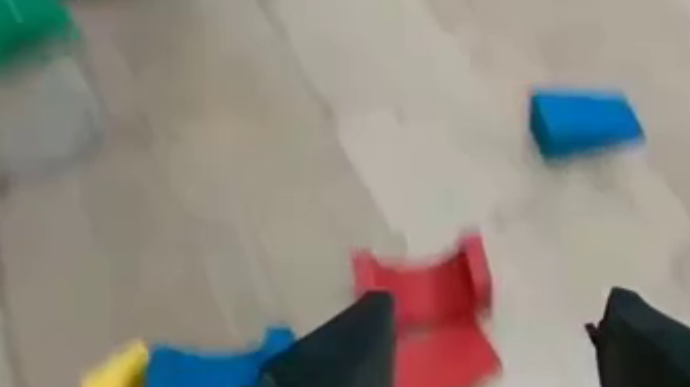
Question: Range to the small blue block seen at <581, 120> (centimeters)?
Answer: 35.8 cm

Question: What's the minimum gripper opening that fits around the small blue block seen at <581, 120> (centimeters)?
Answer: 3.4 cm

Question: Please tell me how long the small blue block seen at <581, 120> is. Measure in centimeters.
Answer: 6.3 cm

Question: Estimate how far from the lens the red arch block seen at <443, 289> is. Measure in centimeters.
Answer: 31.7 cm

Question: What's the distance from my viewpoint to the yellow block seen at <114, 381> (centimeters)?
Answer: 27.8 cm

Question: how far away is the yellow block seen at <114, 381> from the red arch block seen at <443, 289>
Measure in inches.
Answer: 5.8 in

